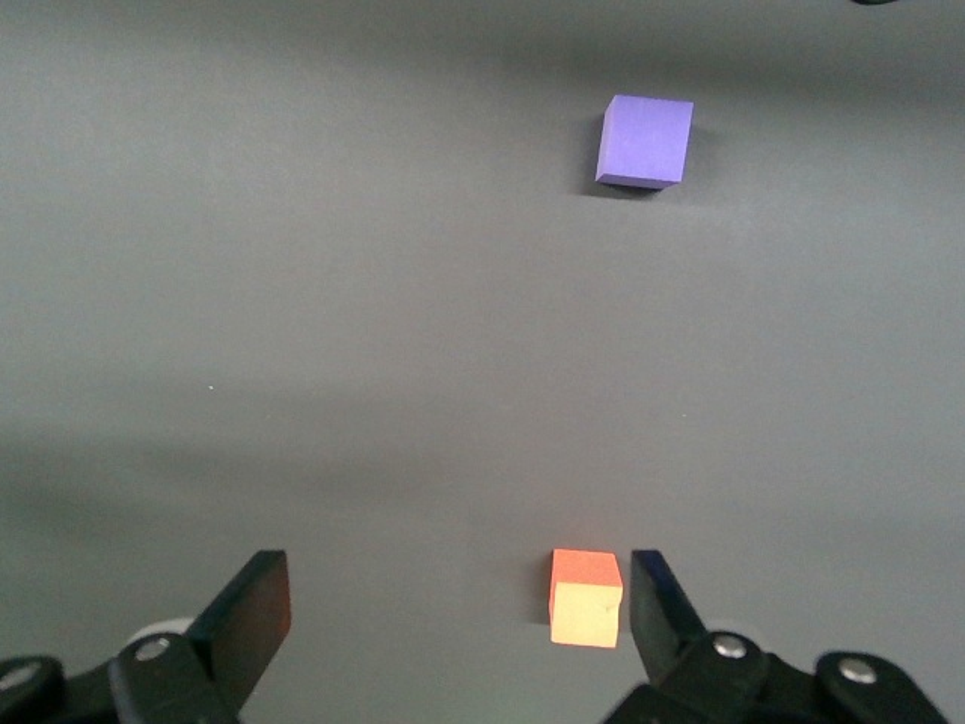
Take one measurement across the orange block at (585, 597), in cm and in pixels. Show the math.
Physical size ~ 8.7 cm
Endpoints: (583, 646), (588, 551)
Apparent size = sqrt((588 - 583)**2 + (646 - 551)**2) = 95 px
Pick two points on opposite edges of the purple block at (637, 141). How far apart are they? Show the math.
Physical size ~ 6.7 cm
Endpoints: (601, 137), (686, 148)
Apparent size = sqrt((686 - 601)**2 + (148 - 137)**2) = 86 px
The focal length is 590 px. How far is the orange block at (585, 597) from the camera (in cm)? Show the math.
Depth = focal length * physical size / apparent size = 590 * 8.7 / 95 = 54.0 cm
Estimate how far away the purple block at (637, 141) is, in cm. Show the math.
Depth = focal length * physical size / apparent size = 590 * 6.7 / 86 = 46.0 cm
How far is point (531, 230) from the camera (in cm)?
53.4
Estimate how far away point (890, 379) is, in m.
0.537
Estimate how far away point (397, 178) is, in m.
0.534
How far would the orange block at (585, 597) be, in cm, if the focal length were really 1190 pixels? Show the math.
Depth = focal length * physical size / apparent size = 1190 * 8.7 / 95 = 109.0 cm
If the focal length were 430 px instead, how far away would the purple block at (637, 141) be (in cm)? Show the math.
Depth = focal length * physical size / apparent size = 430 * 6.7 / 86 = 33.5 cm
